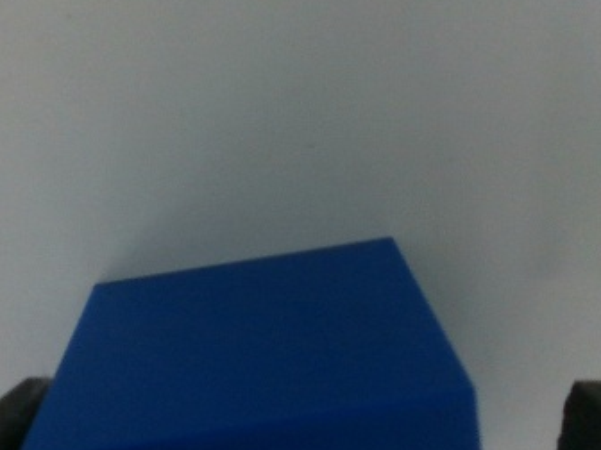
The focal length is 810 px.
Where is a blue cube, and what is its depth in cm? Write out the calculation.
Location: (258, 416)
Edge pixels: (49, 391), (473, 391)
Size in pixels = 473 - 49 = 424 px
Physical size: about 5.4 cm
Distance = focal length * physical size / size in pixels = 810 * 5.4 / 424 = 10.3 cm
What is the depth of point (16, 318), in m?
0.154
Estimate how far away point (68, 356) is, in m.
0.115
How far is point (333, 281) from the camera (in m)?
0.136
